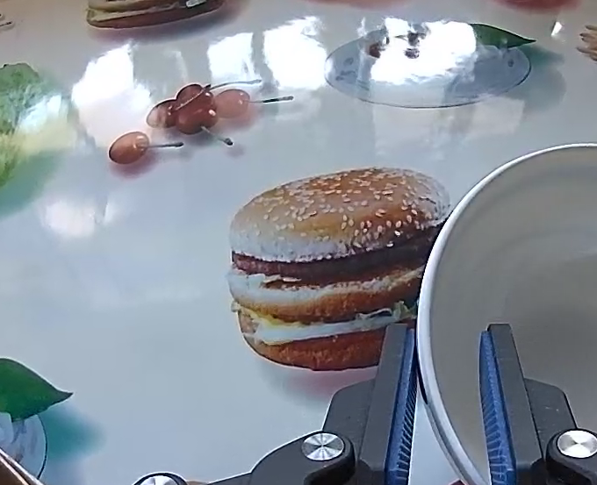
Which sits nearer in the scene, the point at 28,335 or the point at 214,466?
the point at 214,466

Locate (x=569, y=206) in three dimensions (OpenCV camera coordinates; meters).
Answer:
(0.075, -0.010, 0.137)

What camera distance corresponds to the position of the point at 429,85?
0.250 metres

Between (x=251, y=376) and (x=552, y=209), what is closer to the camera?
(x=552, y=209)

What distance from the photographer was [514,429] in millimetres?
79

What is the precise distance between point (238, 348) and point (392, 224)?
0.077 m

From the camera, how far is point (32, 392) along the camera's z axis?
176 mm

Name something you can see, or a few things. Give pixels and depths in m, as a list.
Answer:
- glossy desk (112, 220): 0.213 m

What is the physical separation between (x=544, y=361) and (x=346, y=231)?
0.302 feet

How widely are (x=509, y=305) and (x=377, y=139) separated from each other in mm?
113

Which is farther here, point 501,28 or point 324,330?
point 501,28

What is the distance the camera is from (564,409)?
0.085 metres

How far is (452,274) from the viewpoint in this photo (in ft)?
0.417

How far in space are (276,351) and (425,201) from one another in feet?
0.281

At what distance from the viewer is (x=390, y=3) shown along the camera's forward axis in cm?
28.9

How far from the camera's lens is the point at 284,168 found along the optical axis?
8.82 inches

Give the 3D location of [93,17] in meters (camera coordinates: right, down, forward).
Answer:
(-0.130, -0.127, 0.287)

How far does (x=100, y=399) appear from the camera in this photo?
17.5 cm
